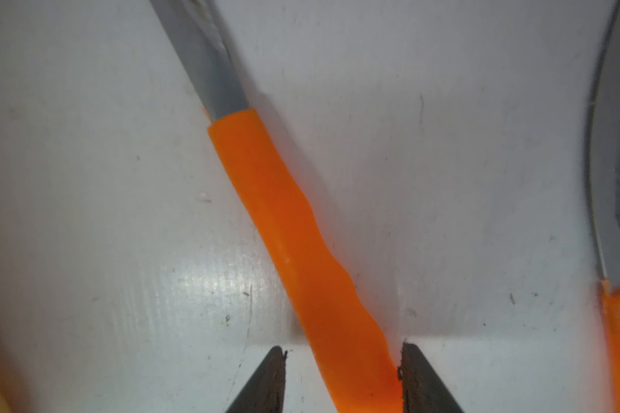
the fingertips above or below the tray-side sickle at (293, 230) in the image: below
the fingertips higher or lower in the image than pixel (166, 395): higher
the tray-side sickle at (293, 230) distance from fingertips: 4.8 cm
